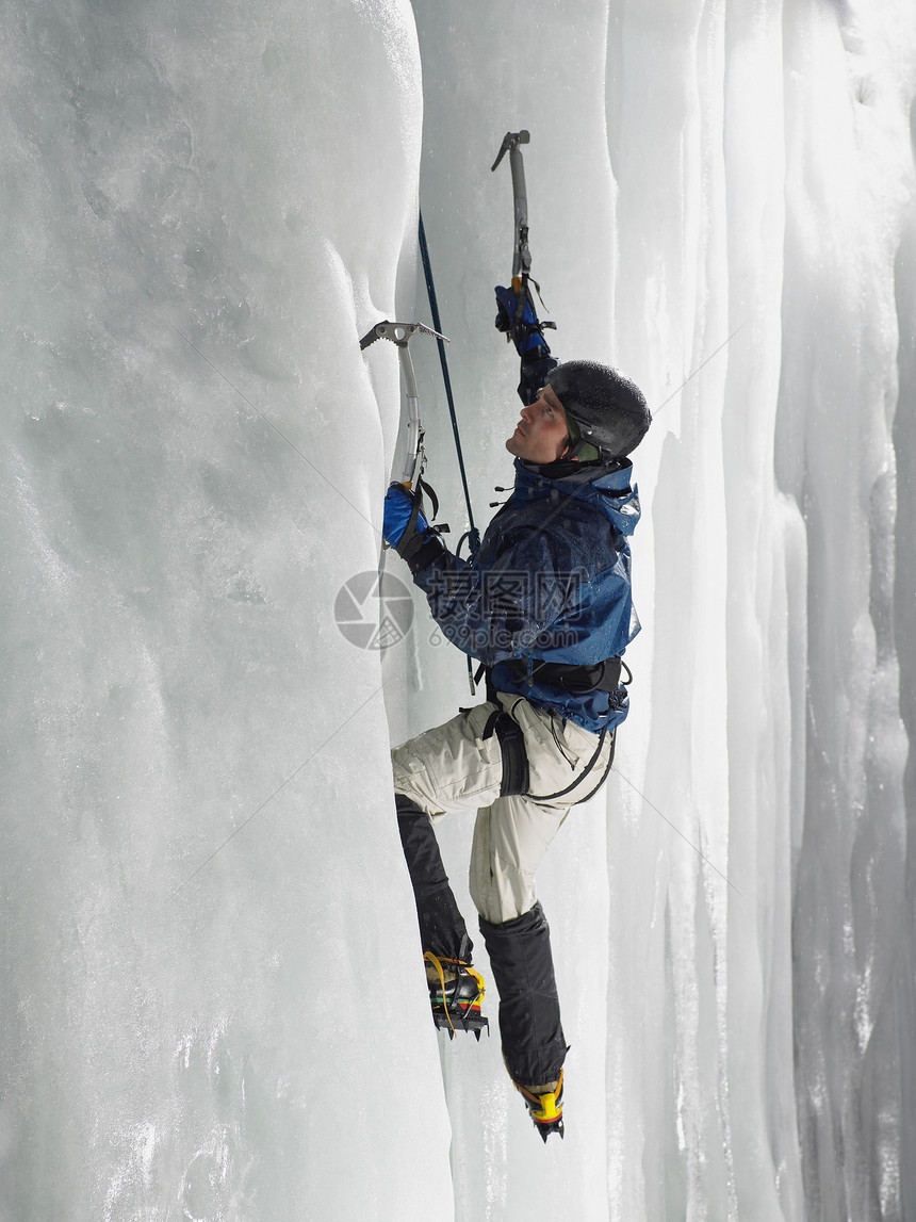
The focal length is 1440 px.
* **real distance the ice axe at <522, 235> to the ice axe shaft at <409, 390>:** 0.73 m.
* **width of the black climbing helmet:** 0.26 m.
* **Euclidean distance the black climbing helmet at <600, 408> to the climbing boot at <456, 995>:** 1.45 m.
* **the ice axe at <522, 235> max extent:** 0.56 m.
